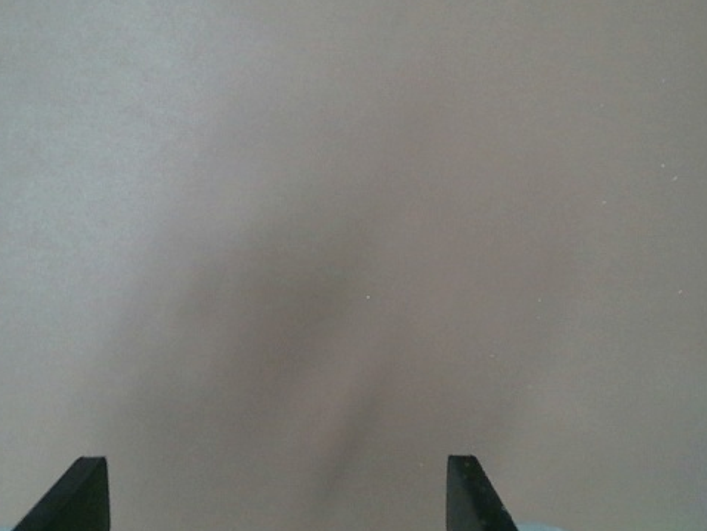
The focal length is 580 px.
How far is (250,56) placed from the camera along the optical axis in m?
0.35

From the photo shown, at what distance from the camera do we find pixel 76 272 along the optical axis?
335mm

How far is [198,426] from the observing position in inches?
14.50

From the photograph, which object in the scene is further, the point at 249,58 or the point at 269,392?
the point at 269,392

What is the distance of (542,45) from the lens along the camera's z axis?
0.42 metres

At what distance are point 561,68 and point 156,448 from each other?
1.268ft

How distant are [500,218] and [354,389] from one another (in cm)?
16.1

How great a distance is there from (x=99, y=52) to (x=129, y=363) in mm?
189

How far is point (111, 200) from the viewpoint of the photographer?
337mm

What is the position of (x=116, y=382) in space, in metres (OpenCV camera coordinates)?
(-0.148, 0.073, 0.349)

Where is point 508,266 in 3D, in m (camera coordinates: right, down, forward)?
(0.112, 0.001, 0.427)

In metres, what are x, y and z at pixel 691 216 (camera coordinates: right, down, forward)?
(0.270, -0.040, 0.474)

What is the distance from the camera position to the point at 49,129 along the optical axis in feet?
1.06

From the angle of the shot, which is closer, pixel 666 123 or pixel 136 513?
pixel 136 513

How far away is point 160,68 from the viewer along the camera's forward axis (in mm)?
338

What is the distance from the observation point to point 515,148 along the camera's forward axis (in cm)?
41.9

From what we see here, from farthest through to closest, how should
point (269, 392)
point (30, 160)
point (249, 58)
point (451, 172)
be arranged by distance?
point (451, 172), point (269, 392), point (249, 58), point (30, 160)

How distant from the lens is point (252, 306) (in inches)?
14.60

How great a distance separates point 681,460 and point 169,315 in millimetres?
432

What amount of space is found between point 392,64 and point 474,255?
145 millimetres

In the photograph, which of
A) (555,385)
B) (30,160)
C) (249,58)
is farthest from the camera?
(555,385)

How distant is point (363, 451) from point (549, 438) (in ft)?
0.50

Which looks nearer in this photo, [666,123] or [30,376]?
[30,376]
